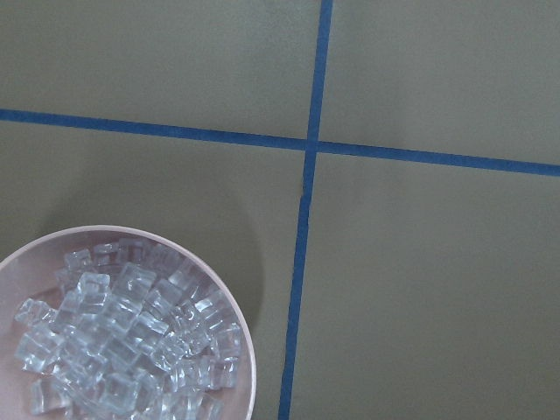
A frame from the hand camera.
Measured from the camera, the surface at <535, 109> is 36.4 cm away.
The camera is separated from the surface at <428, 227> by 36.5 cm.
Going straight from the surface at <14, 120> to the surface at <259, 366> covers 30.9 cm.
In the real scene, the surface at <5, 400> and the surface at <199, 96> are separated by 28.4 cm, point to point.
